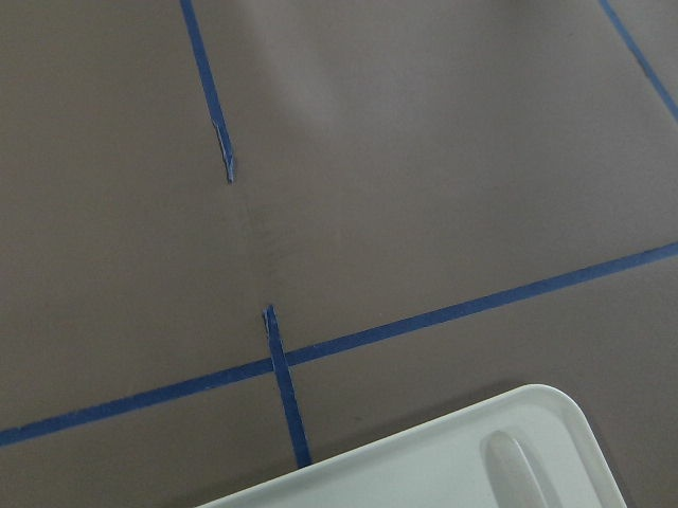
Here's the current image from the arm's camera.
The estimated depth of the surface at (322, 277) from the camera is 36 cm.
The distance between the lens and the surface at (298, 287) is 36 cm.
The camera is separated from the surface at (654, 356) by 36 cm.
